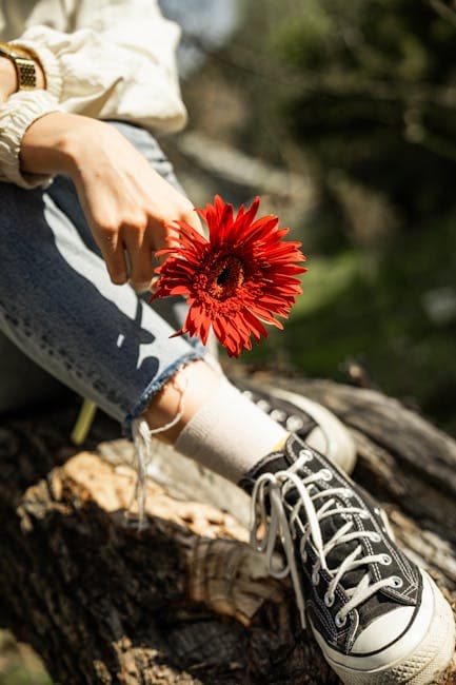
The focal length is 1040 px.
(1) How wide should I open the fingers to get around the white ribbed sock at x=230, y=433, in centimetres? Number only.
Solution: 9.2
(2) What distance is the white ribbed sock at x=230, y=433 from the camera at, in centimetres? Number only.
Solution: 92.2
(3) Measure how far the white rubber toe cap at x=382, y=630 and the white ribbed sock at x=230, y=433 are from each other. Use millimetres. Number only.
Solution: 210
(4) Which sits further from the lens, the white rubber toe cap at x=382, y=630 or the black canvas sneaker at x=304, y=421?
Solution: black canvas sneaker
